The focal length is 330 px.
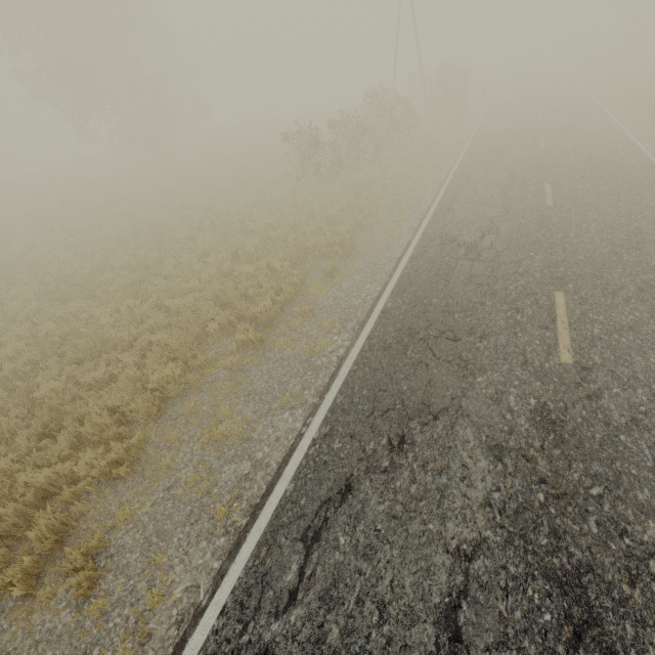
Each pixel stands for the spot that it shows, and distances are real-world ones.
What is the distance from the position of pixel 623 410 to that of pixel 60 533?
842cm

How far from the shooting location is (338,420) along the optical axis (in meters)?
5.48

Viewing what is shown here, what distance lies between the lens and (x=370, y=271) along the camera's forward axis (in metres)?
9.51

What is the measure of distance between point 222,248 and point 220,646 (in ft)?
35.1

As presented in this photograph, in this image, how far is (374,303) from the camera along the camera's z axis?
8.11 m

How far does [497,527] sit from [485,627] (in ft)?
3.22

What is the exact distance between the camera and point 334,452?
5.01 m

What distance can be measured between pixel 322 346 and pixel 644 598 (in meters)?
5.49

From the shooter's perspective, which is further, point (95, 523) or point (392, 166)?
point (392, 166)

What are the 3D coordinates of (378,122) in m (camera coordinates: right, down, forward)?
(3.09, -12.52, 19.98)

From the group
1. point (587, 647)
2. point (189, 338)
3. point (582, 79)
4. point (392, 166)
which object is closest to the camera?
point (587, 647)

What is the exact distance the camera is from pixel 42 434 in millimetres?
6547

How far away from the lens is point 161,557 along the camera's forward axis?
14.3 feet

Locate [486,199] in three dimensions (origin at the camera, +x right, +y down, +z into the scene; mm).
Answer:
(5736, -4630, 11805)

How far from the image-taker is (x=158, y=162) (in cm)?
3125

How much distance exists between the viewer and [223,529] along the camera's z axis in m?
4.55

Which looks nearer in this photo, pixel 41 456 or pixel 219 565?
pixel 219 565

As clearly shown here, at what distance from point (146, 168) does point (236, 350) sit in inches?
1098

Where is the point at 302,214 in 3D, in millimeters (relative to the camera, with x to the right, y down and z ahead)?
(-1081, -4875, 14117)

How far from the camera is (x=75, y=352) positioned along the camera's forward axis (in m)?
8.01

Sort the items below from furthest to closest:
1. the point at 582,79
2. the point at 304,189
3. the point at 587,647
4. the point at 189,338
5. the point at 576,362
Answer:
the point at 582,79 > the point at 304,189 > the point at 189,338 > the point at 576,362 > the point at 587,647

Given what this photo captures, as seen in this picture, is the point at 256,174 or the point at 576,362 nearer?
the point at 576,362
